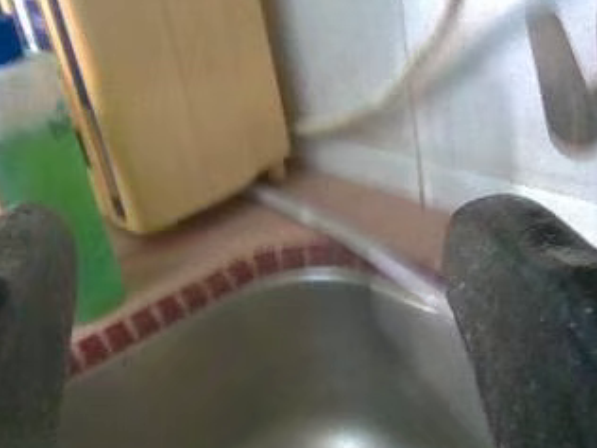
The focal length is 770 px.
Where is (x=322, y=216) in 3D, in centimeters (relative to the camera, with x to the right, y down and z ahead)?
(1.5, -0.6, 53.6)

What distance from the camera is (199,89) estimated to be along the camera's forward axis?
1.796 ft

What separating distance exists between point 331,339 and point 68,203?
192 millimetres

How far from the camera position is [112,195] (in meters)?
0.54

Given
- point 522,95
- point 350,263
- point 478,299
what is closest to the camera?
point 478,299

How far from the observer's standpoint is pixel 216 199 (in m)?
0.58

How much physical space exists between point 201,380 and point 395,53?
0.834 feet

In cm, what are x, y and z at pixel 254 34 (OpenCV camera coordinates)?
(-3.4, -14.3, 57.0)

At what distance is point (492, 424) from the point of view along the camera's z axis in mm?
94

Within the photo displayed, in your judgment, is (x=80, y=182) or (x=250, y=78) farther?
(x=250, y=78)

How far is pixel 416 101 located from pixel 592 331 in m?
0.45

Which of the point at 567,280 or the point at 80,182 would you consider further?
the point at 80,182

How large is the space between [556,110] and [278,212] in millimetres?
258

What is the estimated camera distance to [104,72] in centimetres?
49.5

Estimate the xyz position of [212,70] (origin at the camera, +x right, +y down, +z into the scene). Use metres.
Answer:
(-0.064, -0.113, 0.552)

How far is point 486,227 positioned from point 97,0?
1.444 ft

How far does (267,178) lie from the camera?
2.020 ft

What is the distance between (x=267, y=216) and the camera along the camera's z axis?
0.57 meters

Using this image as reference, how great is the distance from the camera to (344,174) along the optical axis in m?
0.60

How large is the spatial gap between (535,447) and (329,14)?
1.612ft

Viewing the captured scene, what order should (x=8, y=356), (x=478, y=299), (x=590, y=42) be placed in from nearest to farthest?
(x=8, y=356) → (x=478, y=299) → (x=590, y=42)

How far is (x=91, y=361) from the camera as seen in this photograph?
465 millimetres

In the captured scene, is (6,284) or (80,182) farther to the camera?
(80,182)
